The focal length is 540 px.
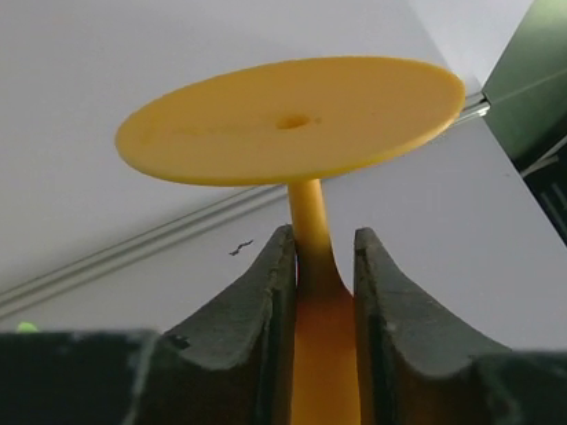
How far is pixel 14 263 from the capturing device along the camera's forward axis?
0.76 meters

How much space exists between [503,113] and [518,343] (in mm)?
1867

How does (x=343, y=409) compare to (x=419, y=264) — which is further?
(x=419, y=264)

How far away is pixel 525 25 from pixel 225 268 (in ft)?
2.92

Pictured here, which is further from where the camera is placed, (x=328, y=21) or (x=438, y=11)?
(x=438, y=11)

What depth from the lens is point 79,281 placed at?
84.4 cm

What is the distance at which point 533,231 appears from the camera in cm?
85.6

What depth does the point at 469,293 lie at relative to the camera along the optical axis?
2.707 ft

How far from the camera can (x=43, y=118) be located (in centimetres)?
48.9

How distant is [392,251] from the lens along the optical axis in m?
0.85

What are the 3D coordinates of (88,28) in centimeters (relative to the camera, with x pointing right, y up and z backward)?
(-14.7, 14.0, -40.7)

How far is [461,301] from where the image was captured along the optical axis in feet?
2.70

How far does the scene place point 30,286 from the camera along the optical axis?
834 mm

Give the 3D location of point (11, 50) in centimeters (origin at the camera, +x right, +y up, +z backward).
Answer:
(-19.8, 11.9, -39.7)

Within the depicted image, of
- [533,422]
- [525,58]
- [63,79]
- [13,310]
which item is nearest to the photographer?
[533,422]

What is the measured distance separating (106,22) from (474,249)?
25.74 inches

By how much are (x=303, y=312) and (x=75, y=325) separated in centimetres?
79.2

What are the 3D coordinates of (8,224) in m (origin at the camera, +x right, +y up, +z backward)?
(-0.319, -0.013, -0.651)

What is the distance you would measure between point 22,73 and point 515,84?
1.43m

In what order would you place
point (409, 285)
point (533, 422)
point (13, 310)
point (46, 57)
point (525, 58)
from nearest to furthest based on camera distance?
point (533, 422) → point (409, 285) → point (46, 57) → point (13, 310) → point (525, 58)

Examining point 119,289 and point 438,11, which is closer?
point 438,11

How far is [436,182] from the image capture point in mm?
884

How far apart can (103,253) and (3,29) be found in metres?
0.51
